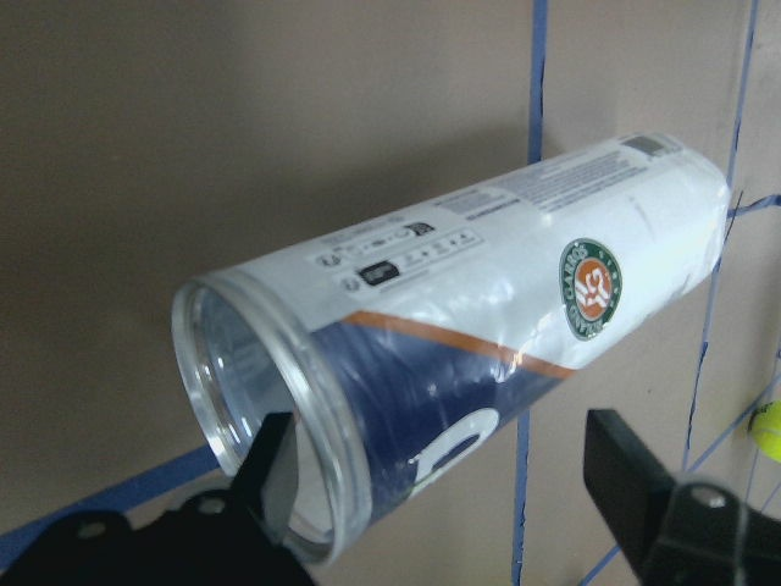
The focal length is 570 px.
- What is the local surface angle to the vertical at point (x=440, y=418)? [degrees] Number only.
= 85
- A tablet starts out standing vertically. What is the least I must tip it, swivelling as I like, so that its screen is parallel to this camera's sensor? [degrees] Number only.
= 46
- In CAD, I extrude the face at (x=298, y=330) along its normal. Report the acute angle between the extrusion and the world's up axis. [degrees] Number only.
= 52
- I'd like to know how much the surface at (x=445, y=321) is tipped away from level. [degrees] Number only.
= 32
